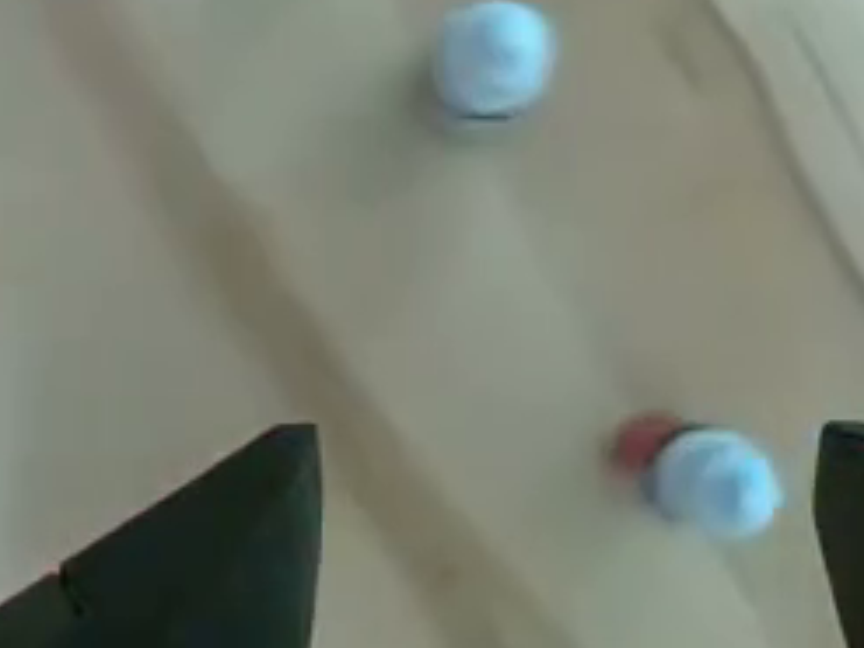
The small white-capped bottle @ (498,33) — how wide is it in reality? Tell me briefly.

0.021 m

Estimate the camera's range to the small white-capped bottle @ (498,33). Tell me briefly.

About 0.186 m from the camera.

